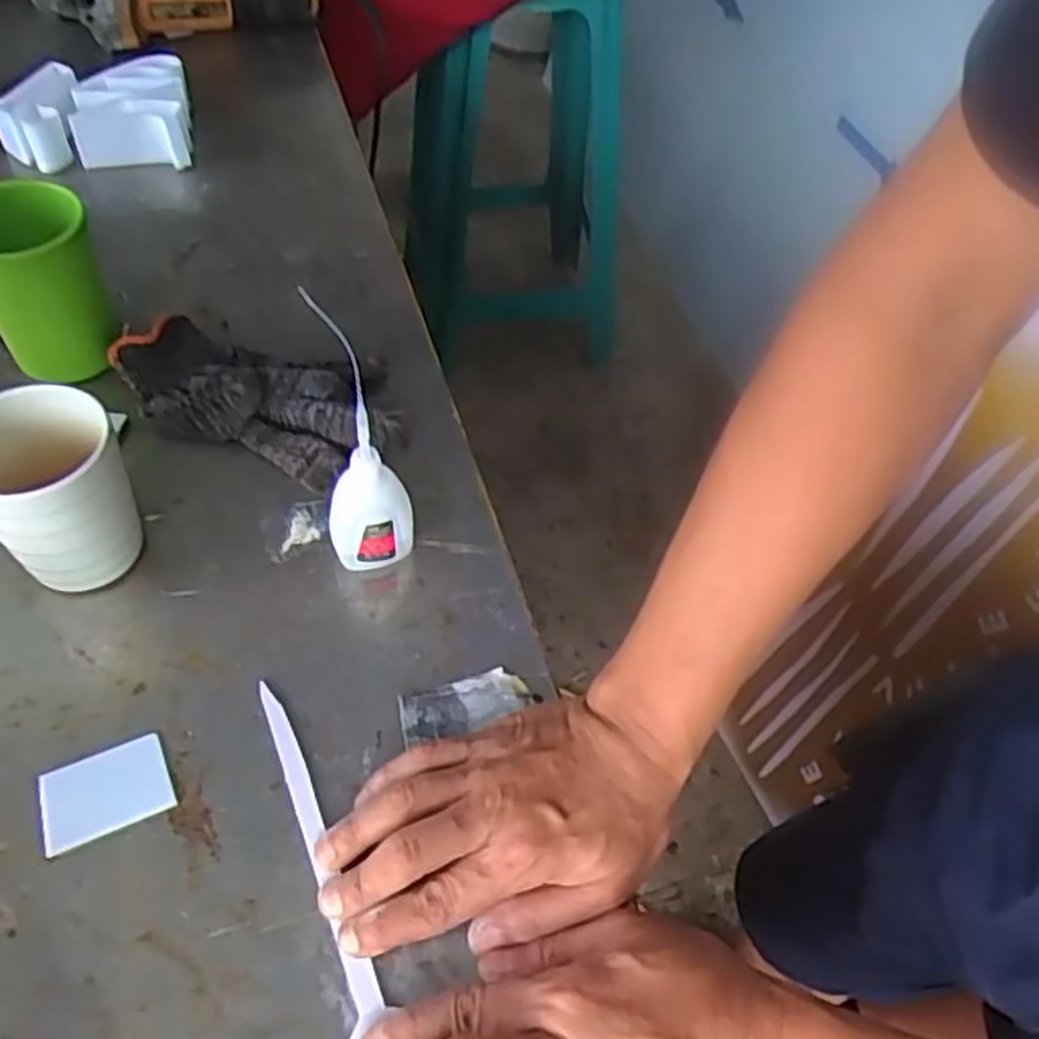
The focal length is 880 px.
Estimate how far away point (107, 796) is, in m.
0.40
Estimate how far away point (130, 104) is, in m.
0.71
